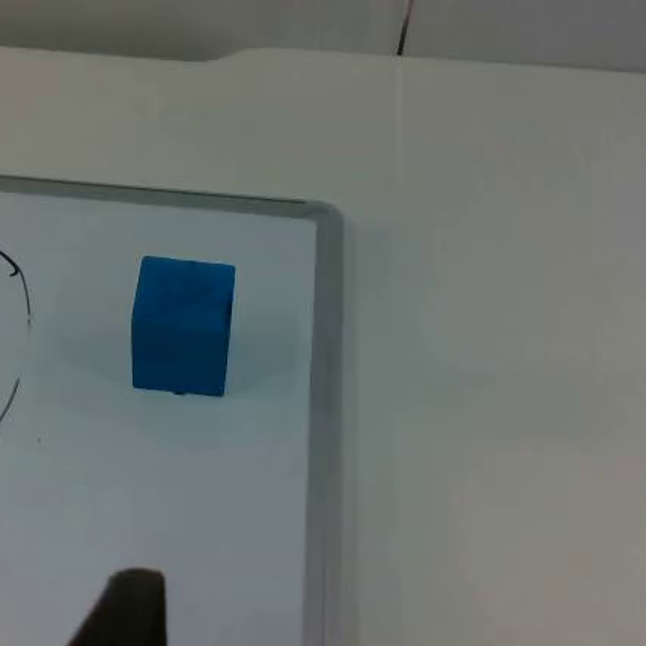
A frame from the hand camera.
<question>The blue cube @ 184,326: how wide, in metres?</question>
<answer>0.048</answer>
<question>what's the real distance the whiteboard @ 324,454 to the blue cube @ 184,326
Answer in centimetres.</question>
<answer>9.6</answer>
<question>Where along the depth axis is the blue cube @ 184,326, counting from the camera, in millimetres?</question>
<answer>443</answer>
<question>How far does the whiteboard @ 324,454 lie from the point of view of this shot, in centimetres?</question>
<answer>45.9</answer>
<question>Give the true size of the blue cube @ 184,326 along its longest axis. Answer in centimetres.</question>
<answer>6.9</answer>
